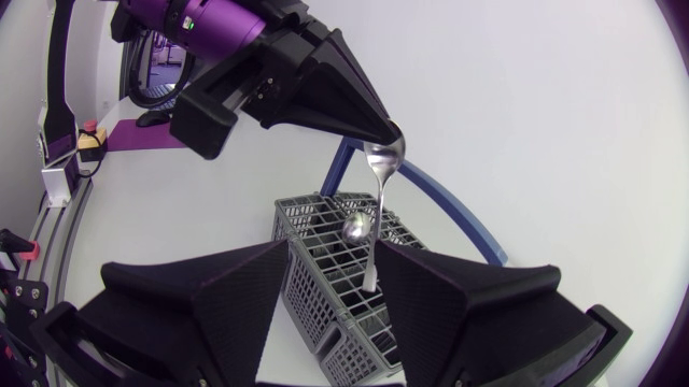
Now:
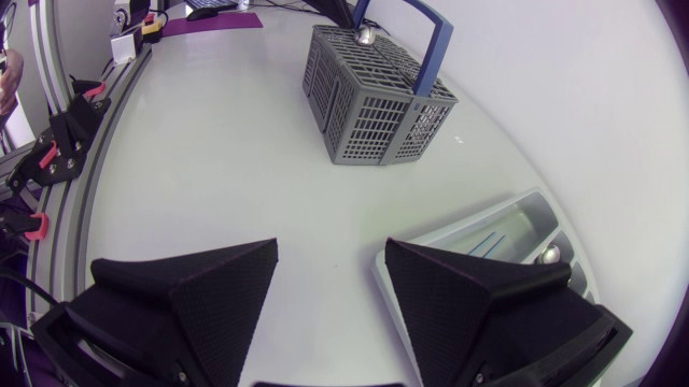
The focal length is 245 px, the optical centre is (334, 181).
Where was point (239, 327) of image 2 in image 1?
on the gripper
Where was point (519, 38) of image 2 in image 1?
[505, 139]
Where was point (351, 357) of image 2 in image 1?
out of view
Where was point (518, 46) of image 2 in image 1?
[504, 149]
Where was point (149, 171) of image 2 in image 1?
out of view
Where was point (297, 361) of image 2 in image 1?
out of view
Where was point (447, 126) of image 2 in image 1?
hidden
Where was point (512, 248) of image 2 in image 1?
out of view
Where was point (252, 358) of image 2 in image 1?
out of view
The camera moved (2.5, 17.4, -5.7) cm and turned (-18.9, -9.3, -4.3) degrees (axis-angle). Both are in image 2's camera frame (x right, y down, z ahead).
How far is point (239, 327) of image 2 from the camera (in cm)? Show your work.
In image 1: it moves with the camera, so can't triangulate
Depth ≈ 7.0 cm
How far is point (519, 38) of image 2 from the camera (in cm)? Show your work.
In image 1: (505, 139)
Lens distortion: too large to triangulate
Depth ≈ 44.5 cm
